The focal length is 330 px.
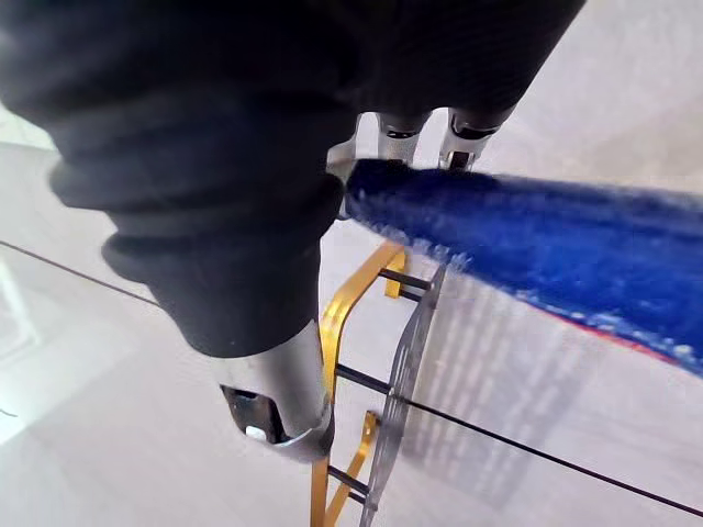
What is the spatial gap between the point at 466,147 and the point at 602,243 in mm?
73

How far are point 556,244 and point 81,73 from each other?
3.27 inches

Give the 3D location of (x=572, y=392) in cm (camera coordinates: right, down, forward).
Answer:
(20.2, 10.1, 28.9)

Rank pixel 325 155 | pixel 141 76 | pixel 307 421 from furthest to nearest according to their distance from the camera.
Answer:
1. pixel 307 421
2. pixel 325 155
3. pixel 141 76

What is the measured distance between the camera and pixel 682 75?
17.4cm

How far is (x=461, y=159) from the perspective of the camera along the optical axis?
13.6 centimetres

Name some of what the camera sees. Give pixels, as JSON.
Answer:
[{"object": "gold wire rack", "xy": [348, 307]}]

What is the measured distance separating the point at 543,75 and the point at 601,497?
39.3cm

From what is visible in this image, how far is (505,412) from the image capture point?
13.00 inches

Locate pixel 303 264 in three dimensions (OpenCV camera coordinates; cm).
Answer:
(-0.7, -0.2, 6.3)

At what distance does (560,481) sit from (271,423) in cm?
39.5

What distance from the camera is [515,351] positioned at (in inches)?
11.58

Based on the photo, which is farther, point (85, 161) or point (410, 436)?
point (410, 436)

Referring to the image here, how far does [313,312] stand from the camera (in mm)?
74

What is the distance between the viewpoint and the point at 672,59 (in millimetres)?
173

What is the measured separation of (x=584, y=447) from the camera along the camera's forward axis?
0.310 m

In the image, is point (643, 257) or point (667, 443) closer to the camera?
point (643, 257)

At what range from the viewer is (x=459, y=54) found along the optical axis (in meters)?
0.062
